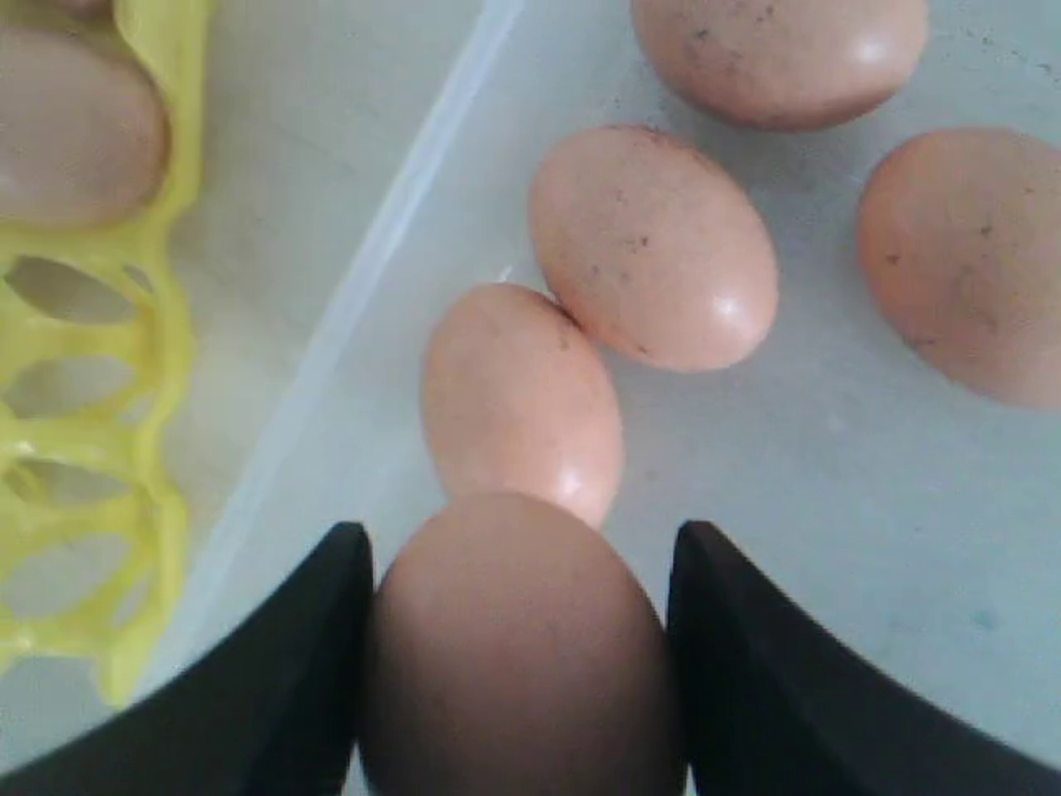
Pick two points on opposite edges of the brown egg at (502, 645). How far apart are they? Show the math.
True span ≈ 3.6 cm
Edge pixels: (368, 645), (665, 645)
Span in the image = 665 - 368 = 297 px
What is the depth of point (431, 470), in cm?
21.0
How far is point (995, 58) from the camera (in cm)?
17.8
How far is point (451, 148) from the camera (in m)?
0.210
